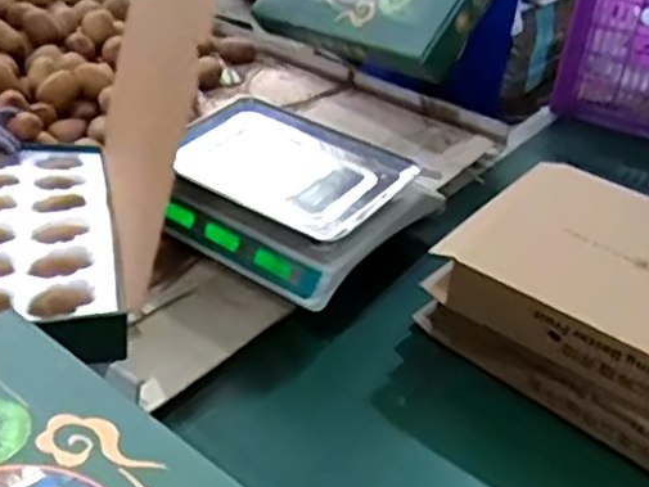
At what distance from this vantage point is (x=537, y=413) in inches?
38.64

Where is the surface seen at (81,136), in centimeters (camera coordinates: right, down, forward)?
(-38.0, -16.7, 125.0)

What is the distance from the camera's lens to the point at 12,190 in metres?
1.026

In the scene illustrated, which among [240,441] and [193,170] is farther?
[193,170]

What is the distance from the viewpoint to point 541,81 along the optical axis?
276.5 centimetres

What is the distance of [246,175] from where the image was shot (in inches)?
41.68

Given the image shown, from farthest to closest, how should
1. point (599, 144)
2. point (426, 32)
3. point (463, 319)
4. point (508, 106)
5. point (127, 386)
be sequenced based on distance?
1. point (508, 106)
2. point (599, 144)
3. point (426, 32)
4. point (463, 319)
5. point (127, 386)

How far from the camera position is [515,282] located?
0.923 metres

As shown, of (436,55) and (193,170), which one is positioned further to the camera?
(436,55)

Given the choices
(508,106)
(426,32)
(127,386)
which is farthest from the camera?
(508,106)

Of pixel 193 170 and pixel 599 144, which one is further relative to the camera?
pixel 599 144

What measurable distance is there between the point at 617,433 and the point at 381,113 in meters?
0.707

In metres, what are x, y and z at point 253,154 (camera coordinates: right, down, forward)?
(-0.096, -0.120, 1.088)

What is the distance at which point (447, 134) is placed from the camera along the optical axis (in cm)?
136.0

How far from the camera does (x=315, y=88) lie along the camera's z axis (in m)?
1.492

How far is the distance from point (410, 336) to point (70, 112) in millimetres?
661

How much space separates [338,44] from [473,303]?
554mm

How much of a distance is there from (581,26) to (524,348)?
803 millimetres

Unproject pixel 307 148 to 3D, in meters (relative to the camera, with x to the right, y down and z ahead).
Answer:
(-0.024, -0.134, 1.136)

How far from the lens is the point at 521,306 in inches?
35.77

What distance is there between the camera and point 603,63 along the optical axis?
1.513 m

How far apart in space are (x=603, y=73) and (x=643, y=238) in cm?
66.0

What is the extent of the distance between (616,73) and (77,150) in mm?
986
